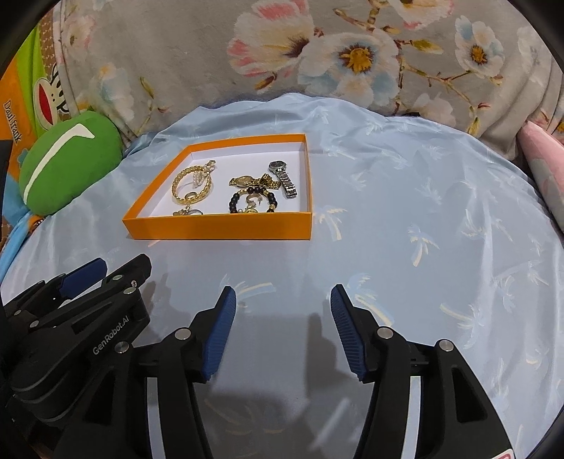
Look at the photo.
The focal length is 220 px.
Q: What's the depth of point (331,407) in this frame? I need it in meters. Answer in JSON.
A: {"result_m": 0.097}
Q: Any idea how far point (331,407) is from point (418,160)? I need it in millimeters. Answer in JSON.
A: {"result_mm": 345}
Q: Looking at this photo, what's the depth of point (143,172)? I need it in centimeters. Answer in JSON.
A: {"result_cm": 33.5}
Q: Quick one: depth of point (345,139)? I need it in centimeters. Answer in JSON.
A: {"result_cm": 32.8}
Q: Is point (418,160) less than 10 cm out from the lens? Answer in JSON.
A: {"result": false}
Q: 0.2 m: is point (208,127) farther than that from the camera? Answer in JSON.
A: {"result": true}
